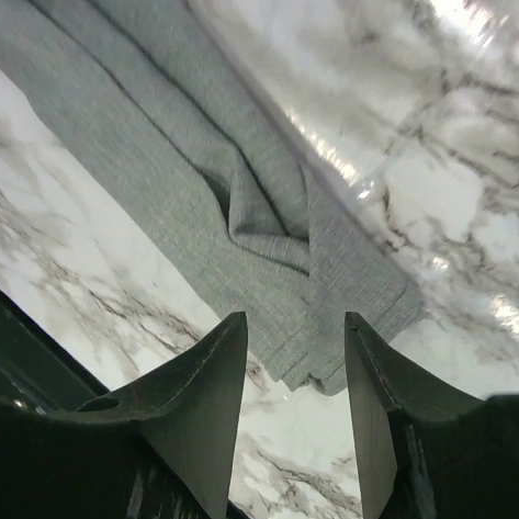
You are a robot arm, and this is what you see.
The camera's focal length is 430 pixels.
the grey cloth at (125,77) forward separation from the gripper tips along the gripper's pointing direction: 107 mm
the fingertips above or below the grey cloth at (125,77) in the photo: below
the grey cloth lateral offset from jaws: left by 77 mm
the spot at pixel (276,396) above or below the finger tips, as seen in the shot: below
